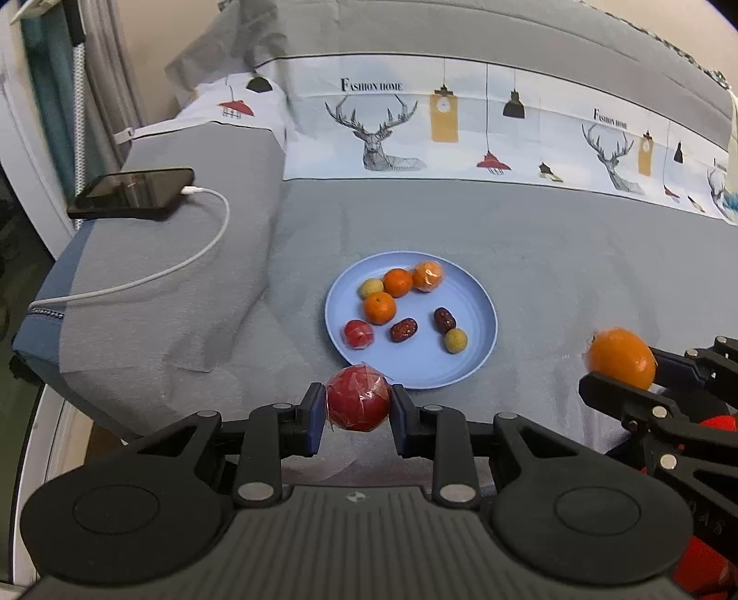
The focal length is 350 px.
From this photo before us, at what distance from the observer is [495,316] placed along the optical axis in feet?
1.24

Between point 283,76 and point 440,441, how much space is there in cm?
73.1

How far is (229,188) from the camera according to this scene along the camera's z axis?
36.5 centimetres

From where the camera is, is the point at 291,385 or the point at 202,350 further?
the point at 291,385

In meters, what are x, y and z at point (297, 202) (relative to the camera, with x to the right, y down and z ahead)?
(-0.105, -0.178, 0.554)

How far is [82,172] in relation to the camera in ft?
1.62

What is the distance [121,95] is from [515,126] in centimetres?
102.7

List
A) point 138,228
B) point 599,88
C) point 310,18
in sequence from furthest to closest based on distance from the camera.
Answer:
point 599,88, point 310,18, point 138,228

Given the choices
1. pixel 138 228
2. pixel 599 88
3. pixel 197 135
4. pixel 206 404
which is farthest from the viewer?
pixel 599 88

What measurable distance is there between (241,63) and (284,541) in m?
0.85

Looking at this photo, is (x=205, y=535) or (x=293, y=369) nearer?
(x=205, y=535)

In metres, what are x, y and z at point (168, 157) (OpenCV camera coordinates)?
(-0.250, -0.196, 0.366)

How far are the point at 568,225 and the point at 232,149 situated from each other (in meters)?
0.57

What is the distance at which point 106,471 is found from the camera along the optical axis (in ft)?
0.17

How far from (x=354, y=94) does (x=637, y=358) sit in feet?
2.25

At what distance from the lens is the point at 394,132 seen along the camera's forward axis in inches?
25.62

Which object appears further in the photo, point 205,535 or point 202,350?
point 202,350

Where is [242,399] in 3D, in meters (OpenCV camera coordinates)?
(-0.096, 0.075, 0.263)

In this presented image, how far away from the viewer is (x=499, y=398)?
34.1 centimetres

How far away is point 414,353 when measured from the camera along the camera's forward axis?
37.5 centimetres

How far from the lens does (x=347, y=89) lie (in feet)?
1.97

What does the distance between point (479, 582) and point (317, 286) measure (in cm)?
41.4

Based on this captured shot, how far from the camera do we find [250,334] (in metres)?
0.34
